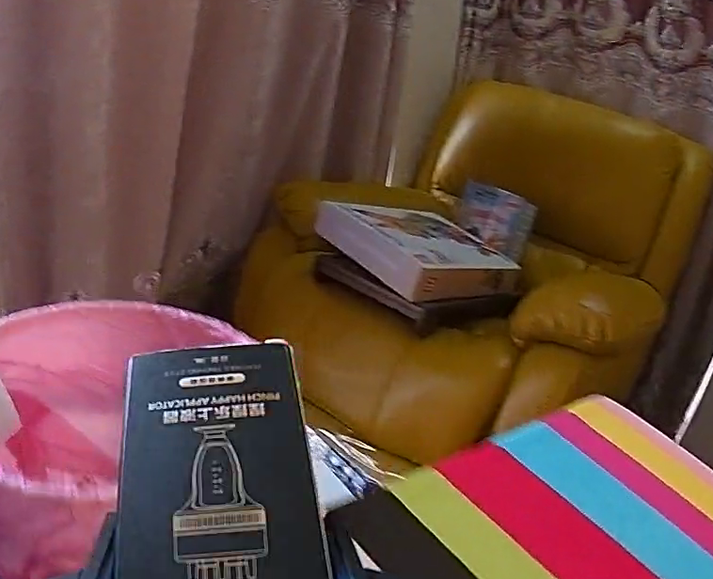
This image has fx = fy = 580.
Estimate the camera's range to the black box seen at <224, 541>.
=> ~0.09 m.
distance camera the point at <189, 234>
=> ~1.34 m.
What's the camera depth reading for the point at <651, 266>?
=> ~1.34 m.
